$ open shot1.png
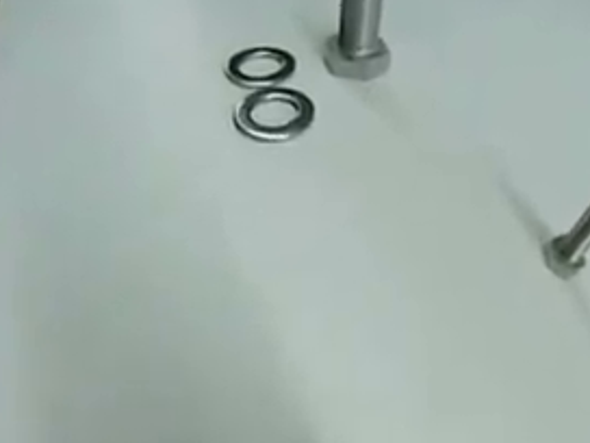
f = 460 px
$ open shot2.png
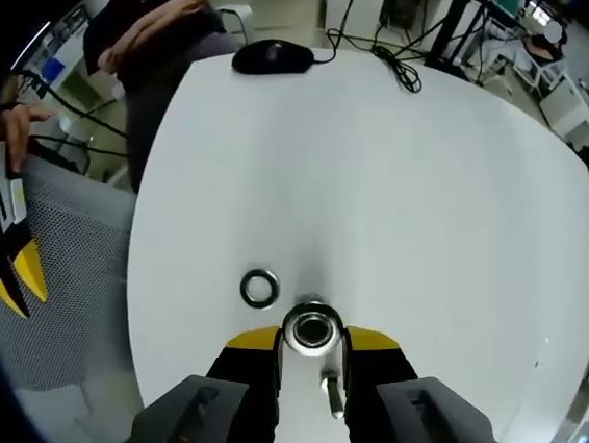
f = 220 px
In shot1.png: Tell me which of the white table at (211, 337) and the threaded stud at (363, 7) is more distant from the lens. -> threaded stud
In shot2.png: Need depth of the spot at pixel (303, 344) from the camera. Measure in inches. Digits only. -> 4.5
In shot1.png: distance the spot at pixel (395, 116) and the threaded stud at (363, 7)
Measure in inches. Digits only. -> 2.1
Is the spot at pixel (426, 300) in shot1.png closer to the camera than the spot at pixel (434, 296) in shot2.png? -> Yes.
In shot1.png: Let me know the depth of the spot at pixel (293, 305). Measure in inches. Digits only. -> 6.0
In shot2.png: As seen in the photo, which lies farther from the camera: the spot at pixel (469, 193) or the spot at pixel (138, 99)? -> spot at pixel (138, 99)
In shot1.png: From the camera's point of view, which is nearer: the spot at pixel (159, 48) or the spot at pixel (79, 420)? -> spot at pixel (79, 420)
